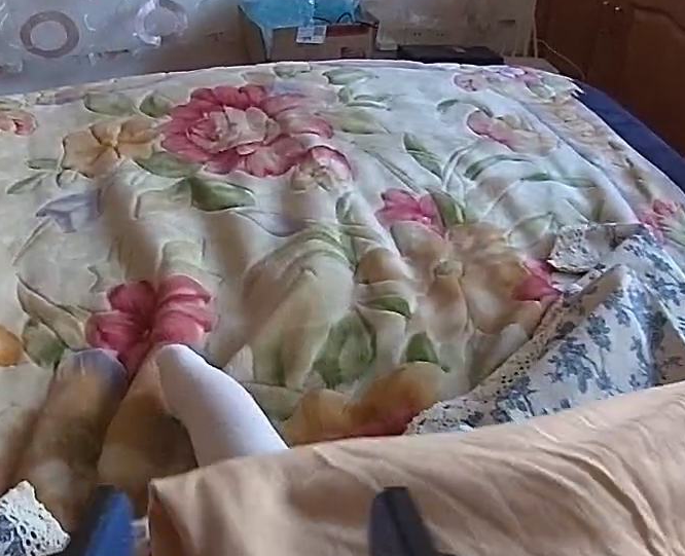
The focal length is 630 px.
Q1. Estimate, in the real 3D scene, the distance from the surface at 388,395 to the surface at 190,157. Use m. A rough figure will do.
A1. 0.48 m

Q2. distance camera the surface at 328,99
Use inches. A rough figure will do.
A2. 41 in

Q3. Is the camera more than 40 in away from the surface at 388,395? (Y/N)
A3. N

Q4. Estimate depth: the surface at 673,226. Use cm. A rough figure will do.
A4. 86 cm

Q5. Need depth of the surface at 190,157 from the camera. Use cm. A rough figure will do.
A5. 85 cm

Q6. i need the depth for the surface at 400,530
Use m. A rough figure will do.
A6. 0.10 m

